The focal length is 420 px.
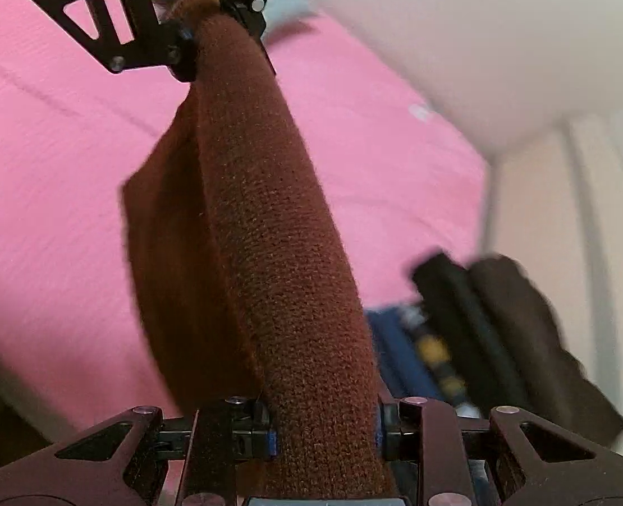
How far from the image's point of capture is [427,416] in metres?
0.09

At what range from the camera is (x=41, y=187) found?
1.850 ft

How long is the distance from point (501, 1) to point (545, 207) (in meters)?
0.77

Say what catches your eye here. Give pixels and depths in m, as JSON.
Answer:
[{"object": "pink bed", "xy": [7, 119], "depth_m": 0.568}]

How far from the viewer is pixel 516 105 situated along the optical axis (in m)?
1.40

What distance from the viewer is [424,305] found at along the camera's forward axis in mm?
565

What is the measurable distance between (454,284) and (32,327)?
0.58 m

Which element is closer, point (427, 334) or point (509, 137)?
point (427, 334)

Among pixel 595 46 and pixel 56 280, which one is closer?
pixel 56 280

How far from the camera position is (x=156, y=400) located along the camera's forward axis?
20.95 inches

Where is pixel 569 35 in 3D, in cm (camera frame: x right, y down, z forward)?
(90.3, -79.7, 113.7)

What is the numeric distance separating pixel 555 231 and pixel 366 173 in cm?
54.3

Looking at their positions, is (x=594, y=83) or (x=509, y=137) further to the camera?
(x=509, y=137)

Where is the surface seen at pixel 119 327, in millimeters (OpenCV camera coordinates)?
(-275, 103, 548)

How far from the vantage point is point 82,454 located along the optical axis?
0.07 metres

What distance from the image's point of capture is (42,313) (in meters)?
0.49

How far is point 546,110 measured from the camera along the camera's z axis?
1.36 m

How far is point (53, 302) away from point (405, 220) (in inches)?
31.88
